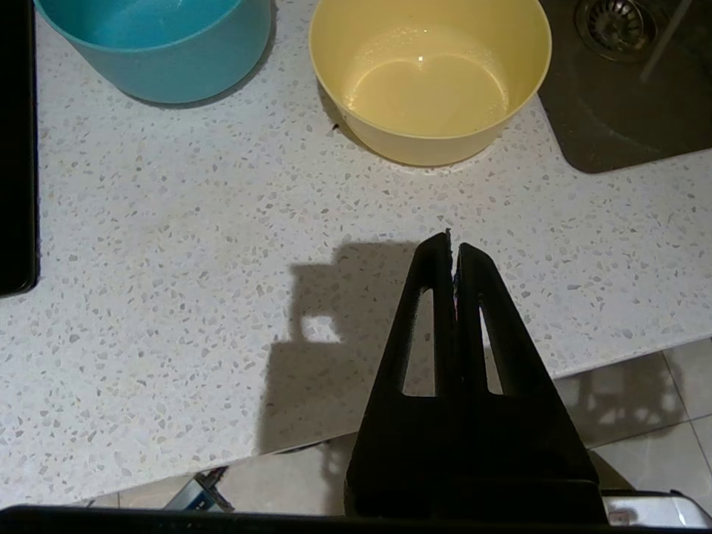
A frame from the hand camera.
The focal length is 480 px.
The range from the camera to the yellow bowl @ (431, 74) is 29.6 centimeters.
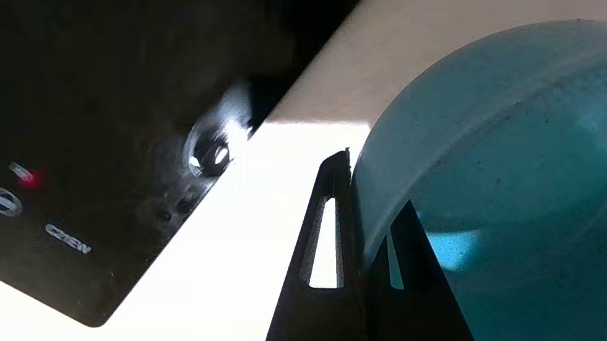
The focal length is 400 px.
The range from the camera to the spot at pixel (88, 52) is 17.3 centimeters.
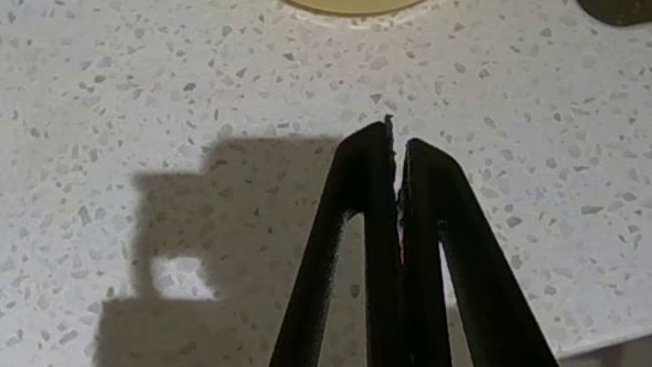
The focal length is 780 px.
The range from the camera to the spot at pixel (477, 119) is 27.3 centimeters.
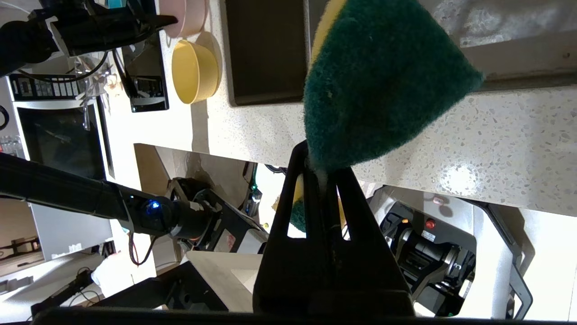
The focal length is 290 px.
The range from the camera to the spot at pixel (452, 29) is 44.9 centimeters.
